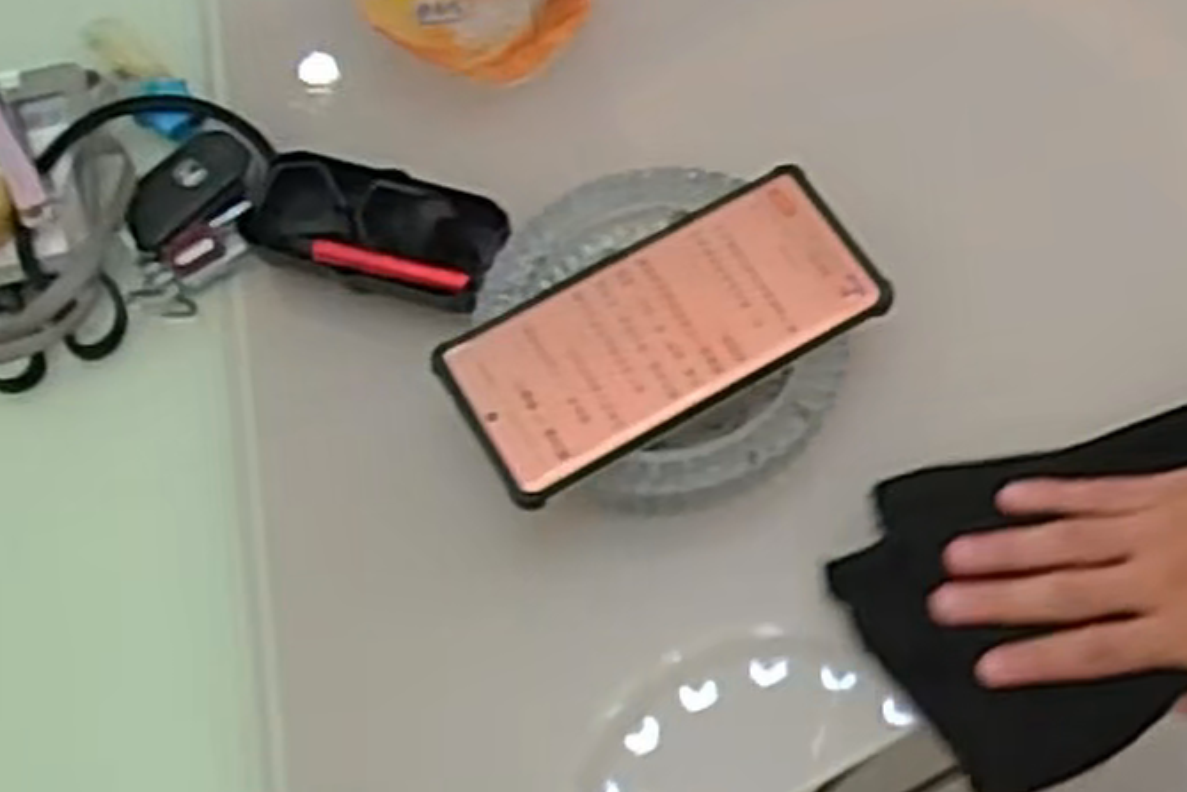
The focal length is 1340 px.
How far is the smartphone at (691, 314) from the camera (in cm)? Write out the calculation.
Edges: (471, 432), (844, 226)
Physical span parallel to the image plane ≈ 16.6 cm
Span in pixels = √((844 − 471)² + (432 − 226)²) = 426 px
Depth = focal length × physical span ÷ span in pixels = 1340 × 16.6 ÷ 426 = 52.2 cm
